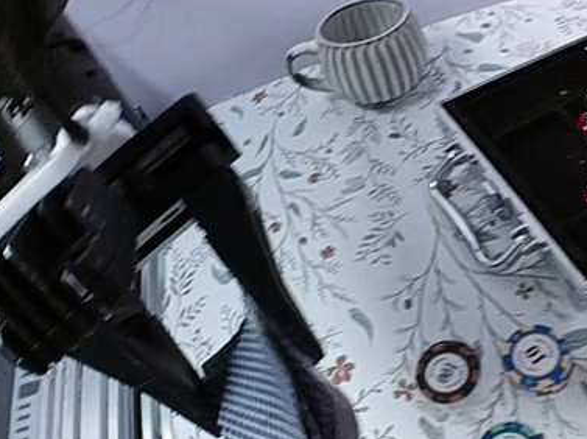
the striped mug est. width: 101 mm
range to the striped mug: 429 mm
